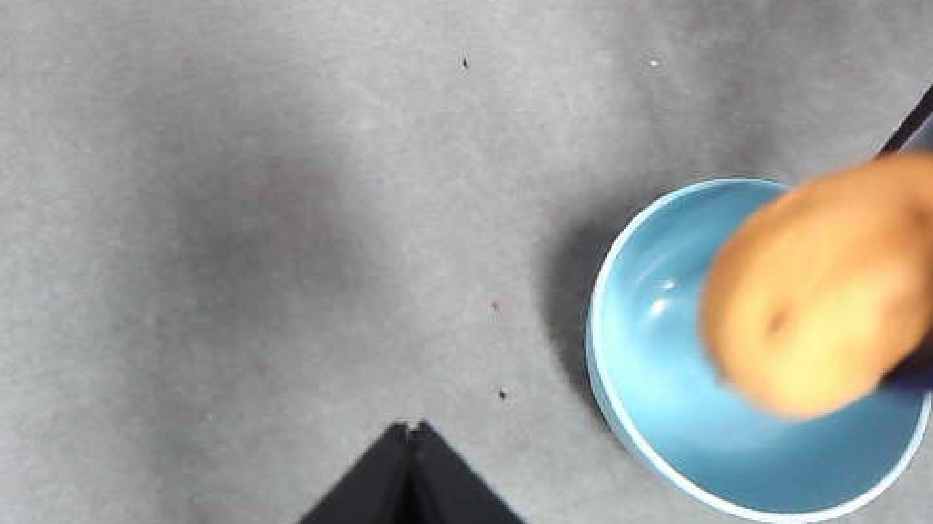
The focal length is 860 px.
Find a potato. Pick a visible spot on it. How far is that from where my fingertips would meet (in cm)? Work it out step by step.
Where the fingertips would meet: at (416, 485), depth: about 12.3 cm
Potato: at (853, 305), depth: about 20.7 cm
Forward = object depth - fingertip depth = 20.7 - 12.3 = 8.4 cm
Right of the fingertips: about 10.5 cm
Down from the fingertips: about -2.3 cm
Distance = sqrt(forward^2 + right^2 + down^2) = sqrt(8.4^2 + 10.5^2 + (-2.3)^2) = 13.6 cm
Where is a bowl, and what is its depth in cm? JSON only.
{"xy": [663, 393], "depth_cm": 34.3}
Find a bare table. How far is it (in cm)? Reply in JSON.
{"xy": [168, 162], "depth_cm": 35.0}
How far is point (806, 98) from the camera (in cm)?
39.3
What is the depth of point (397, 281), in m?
0.35
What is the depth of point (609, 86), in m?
0.38
